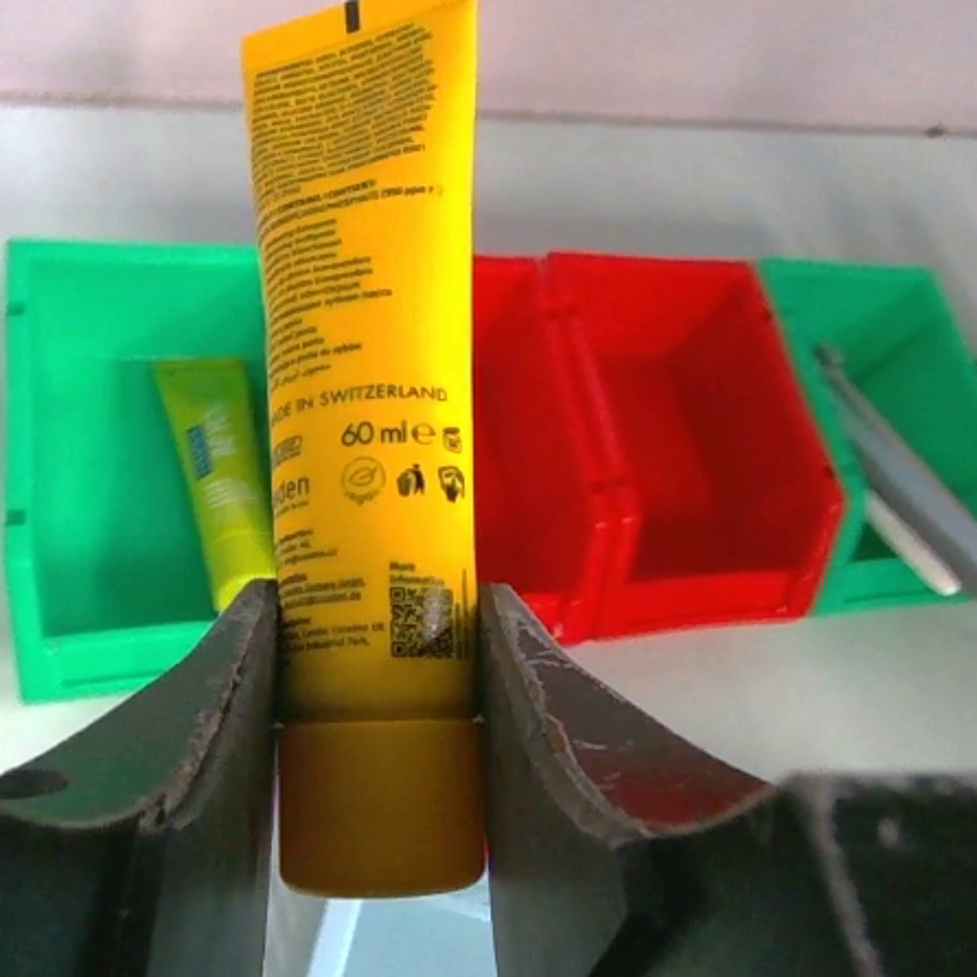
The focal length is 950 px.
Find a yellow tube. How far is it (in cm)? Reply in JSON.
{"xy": [364, 71], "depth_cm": 15.9}
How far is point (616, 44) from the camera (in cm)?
59.6
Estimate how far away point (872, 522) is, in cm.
48.2
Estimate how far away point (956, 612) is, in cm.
53.0
